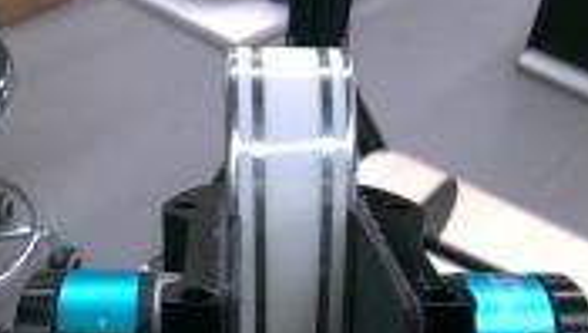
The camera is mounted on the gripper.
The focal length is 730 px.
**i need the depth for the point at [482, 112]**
1.85 m

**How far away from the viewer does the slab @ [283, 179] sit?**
0.09 m

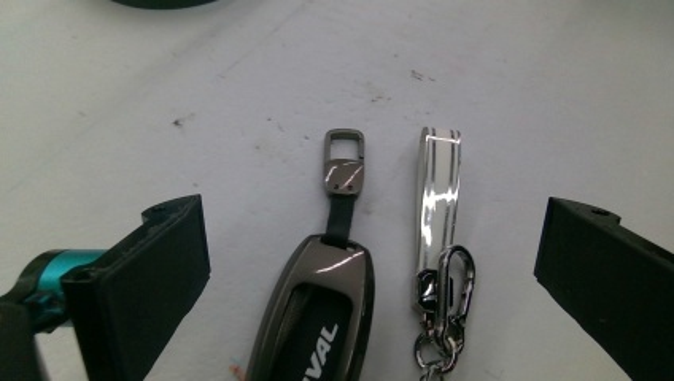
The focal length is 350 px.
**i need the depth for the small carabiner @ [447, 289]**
0.14 m

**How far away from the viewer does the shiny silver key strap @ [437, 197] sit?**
0.16 m

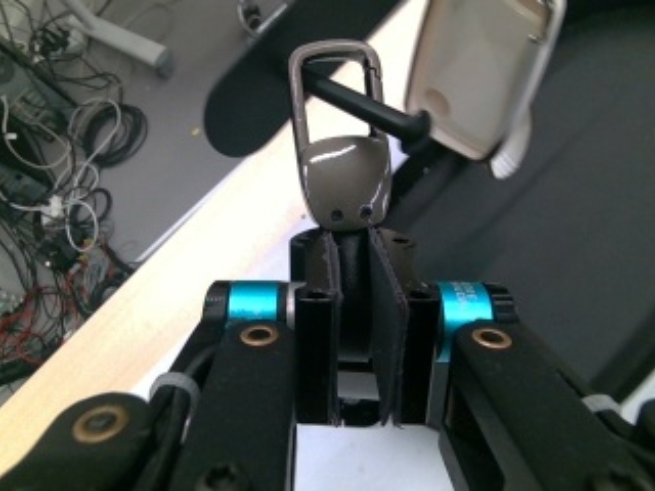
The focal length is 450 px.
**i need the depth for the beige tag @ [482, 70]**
0.14 m

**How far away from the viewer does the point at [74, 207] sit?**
1.25 m

